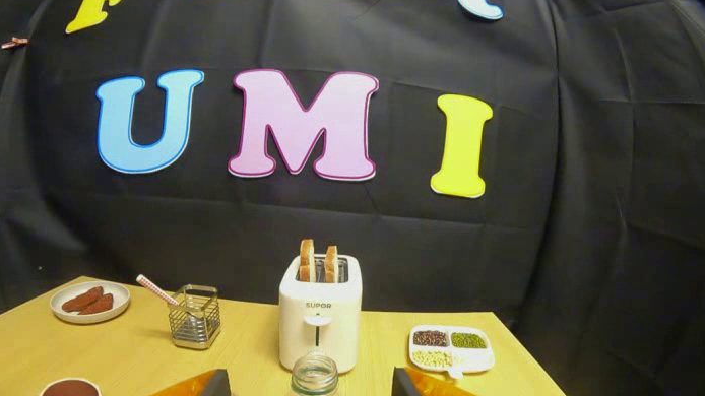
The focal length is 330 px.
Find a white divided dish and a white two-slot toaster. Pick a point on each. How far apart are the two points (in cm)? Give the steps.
White divided dish: at (466, 358), depth ~ 50.0 cm
White two-slot toaster: at (318, 305), depth ~ 45.8 cm
Difference across the image ~ 28.9 cm
Depth difference = 50.0 - 45.8 = 4.2 cm
Straight-line distance = sqrt(difference across the image**2 + depth difference**2) = sqrt(28.9**2 + 4.2**2) = 29.2 cm
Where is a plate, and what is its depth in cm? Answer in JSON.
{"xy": [83, 287], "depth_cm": 70.4}
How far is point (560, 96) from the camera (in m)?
0.704
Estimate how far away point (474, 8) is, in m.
0.664
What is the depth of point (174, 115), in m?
0.762
